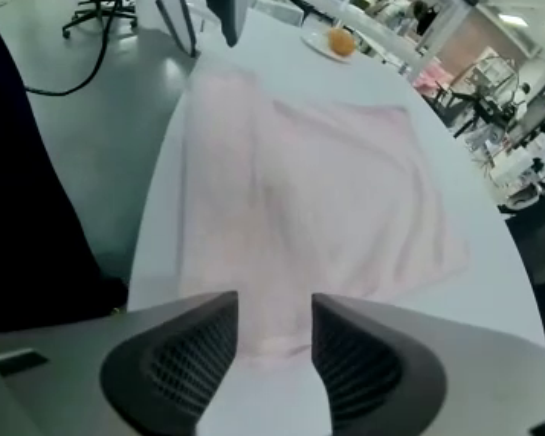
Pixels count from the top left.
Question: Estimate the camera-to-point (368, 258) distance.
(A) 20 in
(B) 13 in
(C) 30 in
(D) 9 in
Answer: (D) 9 in

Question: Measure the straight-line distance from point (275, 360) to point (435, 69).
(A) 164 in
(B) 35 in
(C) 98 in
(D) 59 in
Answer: (A) 164 in

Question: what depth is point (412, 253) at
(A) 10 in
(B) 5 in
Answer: (A) 10 in

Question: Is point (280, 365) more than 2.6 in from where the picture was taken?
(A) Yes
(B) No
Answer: (A) Yes

